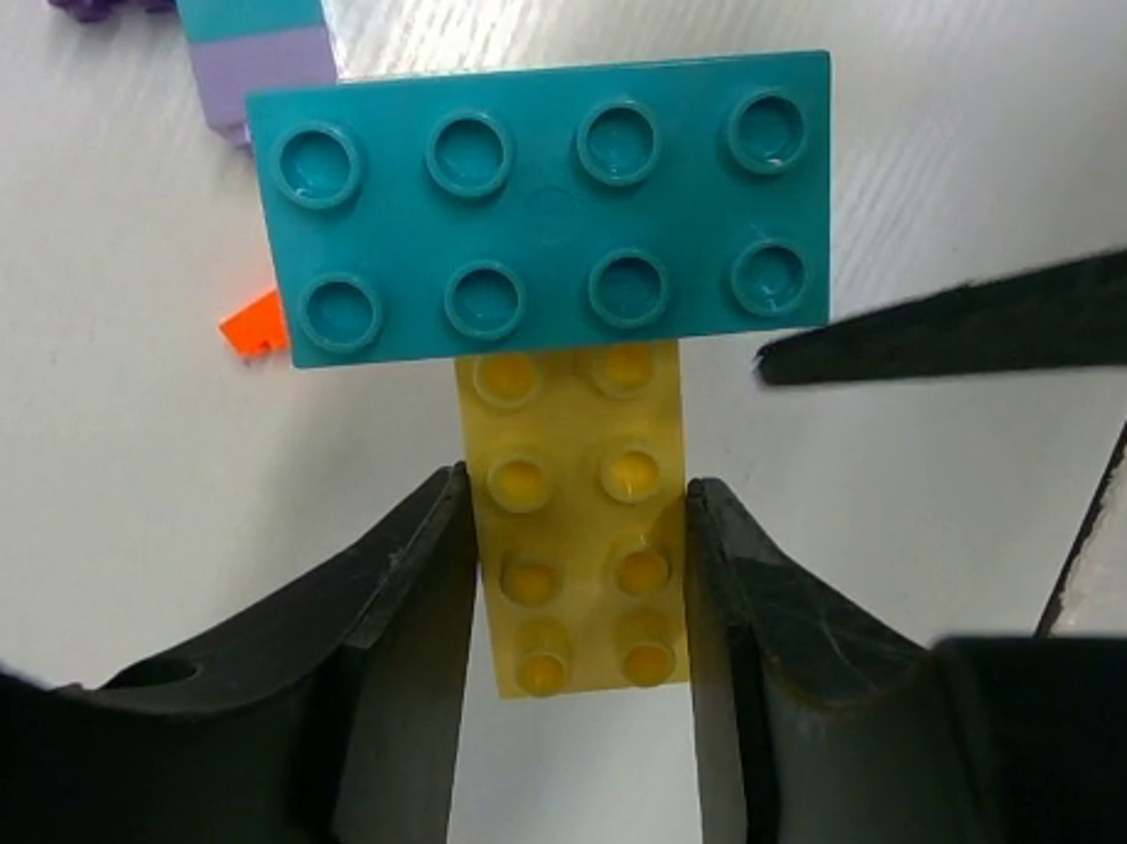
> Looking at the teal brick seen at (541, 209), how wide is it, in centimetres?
about 3.1 cm
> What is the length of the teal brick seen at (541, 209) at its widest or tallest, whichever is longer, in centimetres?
about 6.4 cm
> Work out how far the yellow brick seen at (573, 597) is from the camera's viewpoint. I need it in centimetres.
about 14.2 cm
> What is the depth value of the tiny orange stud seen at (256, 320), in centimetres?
about 24.0 cm
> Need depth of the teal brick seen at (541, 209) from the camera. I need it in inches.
about 4.2 in
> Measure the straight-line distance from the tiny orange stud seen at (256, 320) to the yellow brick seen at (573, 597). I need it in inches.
about 5.4 in
